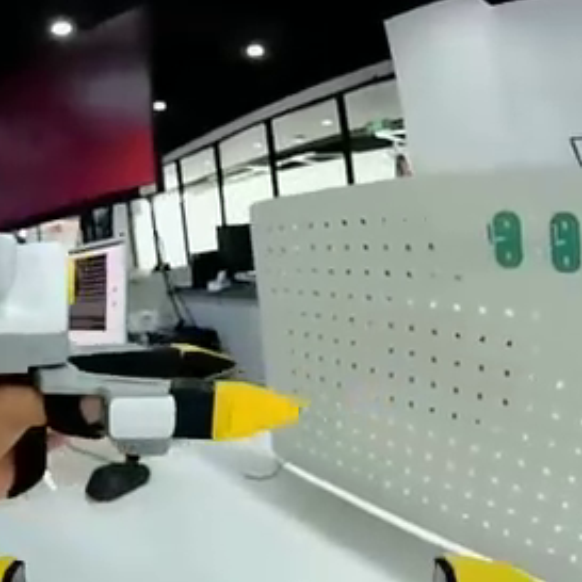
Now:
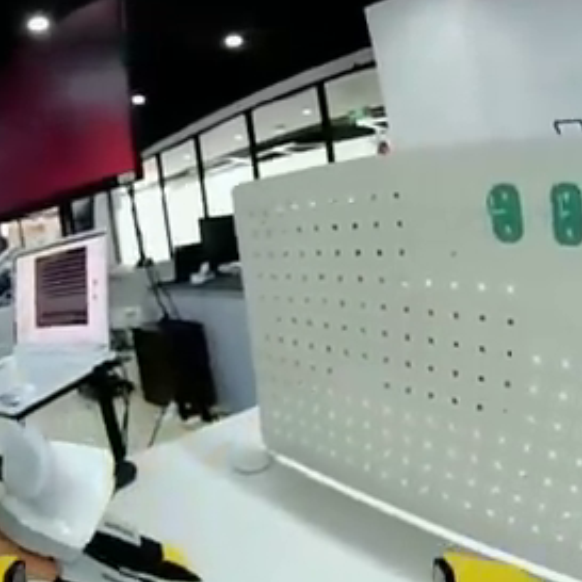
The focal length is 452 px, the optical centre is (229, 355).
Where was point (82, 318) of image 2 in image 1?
[100, 324]
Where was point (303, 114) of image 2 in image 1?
[323, 124]
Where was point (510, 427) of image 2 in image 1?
[506, 443]
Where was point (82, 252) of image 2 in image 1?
[102, 259]
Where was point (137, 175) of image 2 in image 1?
[158, 187]
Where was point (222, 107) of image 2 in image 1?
[242, 116]
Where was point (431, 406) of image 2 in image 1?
[433, 420]
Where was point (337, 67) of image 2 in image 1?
[357, 78]
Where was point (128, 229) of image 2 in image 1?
[147, 233]
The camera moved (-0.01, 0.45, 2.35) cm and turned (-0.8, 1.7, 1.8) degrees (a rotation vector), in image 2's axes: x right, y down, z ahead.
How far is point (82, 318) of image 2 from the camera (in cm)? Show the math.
Same point in image 1: (100, 324)
Lens distortion: too large to triangulate
Depth by eye ≈ 85.9 cm
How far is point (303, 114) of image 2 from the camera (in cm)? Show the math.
Same point in image 1: (323, 124)
Lens distortion: too large to triangulate
Depth by eye ≈ 386.4 cm
